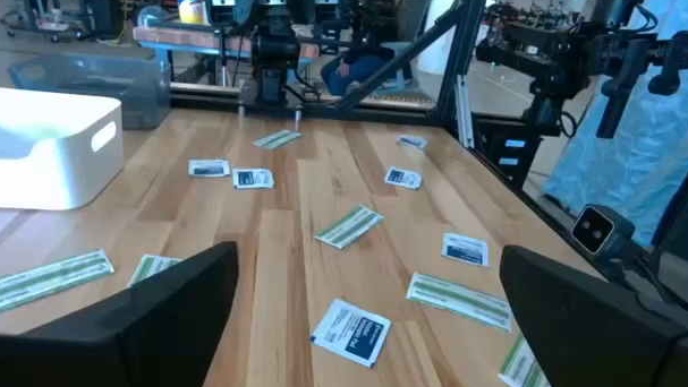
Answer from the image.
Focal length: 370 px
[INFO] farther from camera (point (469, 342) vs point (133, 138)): Point (133, 138).
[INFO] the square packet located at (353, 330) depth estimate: 0.28 m.
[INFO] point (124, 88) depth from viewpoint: 0.58 m.
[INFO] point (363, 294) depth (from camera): 0.32 m.
